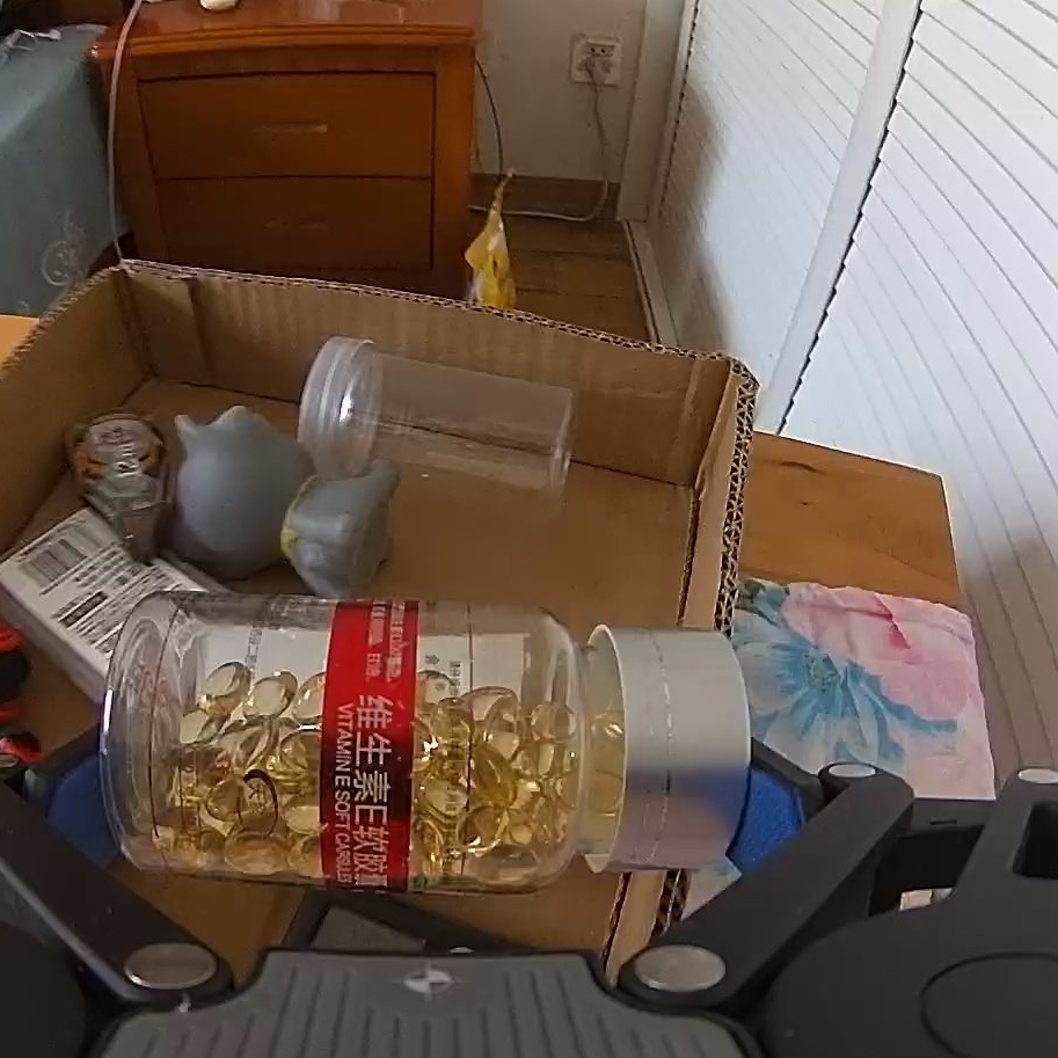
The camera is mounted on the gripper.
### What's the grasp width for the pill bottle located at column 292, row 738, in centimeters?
The real width of the pill bottle located at column 292, row 738 is roughly 3.8 cm.

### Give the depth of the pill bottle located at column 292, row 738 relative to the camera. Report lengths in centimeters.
From the viewpoint of this photo, the pill bottle located at column 292, row 738 is 10.2 cm away.

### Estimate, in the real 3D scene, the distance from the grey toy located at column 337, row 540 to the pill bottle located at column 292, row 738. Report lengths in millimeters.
As the crow flies, the grey toy located at column 337, row 540 to the pill bottle located at column 292, row 738 is 153 mm.

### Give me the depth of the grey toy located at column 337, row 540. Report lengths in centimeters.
The grey toy located at column 337, row 540 is at a depth of 25.4 cm.

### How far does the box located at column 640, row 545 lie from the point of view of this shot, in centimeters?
The camera is separated from the box located at column 640, row 545 by 30.4 cm.

